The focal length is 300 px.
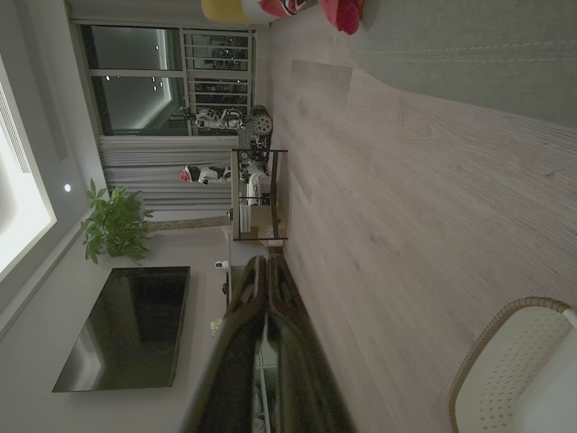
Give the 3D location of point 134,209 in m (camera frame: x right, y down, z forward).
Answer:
(-1.949, -0.087, 3.720)

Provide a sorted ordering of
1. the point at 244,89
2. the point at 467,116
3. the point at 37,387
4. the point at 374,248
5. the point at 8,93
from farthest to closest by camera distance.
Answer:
the point at 244,89 > the point at 8,93 > the point at 37,387 > the point at 374,248 > the point at 467,116

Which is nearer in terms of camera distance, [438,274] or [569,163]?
[569,163]

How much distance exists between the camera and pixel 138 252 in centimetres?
325.6

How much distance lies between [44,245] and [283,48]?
3.107 metres

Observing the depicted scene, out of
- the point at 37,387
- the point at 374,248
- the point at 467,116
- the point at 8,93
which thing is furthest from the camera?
the point at 8,93

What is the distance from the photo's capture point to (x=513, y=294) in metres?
0.559

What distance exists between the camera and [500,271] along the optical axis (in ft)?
1.922

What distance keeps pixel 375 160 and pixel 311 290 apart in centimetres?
110.7

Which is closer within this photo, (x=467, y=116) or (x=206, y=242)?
(x=467, y=116)

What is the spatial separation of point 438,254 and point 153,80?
400.6 centimetres

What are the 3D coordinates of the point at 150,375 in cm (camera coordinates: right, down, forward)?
(-95.5, 110.3, 204.0)

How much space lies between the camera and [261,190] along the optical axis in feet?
10.263

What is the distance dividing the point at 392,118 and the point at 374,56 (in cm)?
66.1

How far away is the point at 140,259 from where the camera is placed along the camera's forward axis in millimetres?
3160

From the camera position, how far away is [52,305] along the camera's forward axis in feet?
8.486

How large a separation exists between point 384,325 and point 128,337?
6.895 feet

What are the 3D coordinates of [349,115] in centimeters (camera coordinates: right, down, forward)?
(24.3, -40.7, 125.2)

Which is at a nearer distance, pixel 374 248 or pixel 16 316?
pixel 374 248

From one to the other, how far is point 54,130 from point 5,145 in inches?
26.99

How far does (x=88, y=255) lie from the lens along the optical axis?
10.488ft

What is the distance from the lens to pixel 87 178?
3.781 m

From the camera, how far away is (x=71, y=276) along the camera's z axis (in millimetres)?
2926
